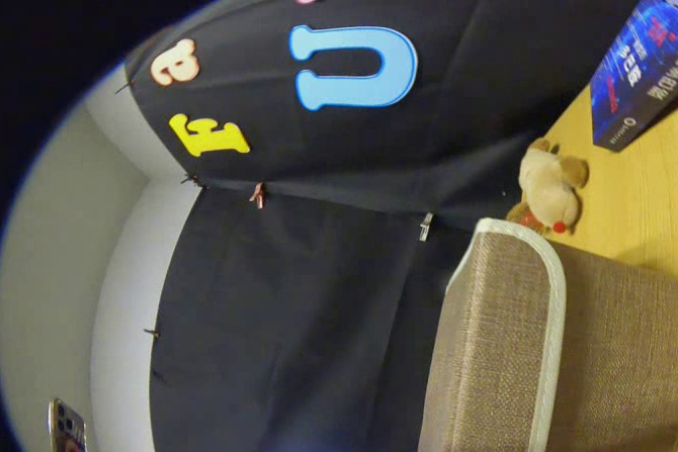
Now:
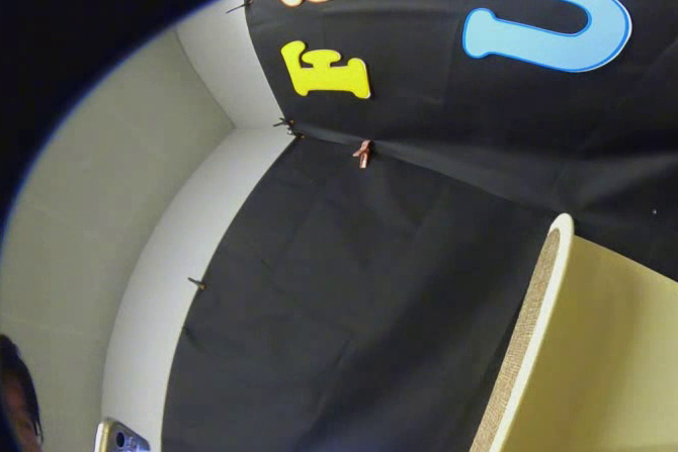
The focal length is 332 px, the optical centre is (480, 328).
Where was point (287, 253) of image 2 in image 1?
[217, 291]
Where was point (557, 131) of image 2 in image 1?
[396, 152]
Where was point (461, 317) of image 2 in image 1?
[357, 316]
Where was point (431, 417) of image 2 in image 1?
[353, 400]
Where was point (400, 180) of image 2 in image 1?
[291, 214]
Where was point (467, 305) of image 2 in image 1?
[359, 307]
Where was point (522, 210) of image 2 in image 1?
[392, 218]
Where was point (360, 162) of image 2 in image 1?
[257, 203]
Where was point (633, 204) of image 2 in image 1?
[478, 196]
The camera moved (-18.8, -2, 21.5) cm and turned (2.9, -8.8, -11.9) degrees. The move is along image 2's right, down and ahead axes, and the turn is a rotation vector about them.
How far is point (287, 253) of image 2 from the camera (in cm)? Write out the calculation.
In image 1: (217, 291)
Lens distortion: too large to triangulate
Estimated depth ~ 95.7 cm
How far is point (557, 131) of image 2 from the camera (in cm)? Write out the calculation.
In image 1: (396, 152)
Lens distortion: too large to triangulate
Estimated depth ~ 69.1 cm
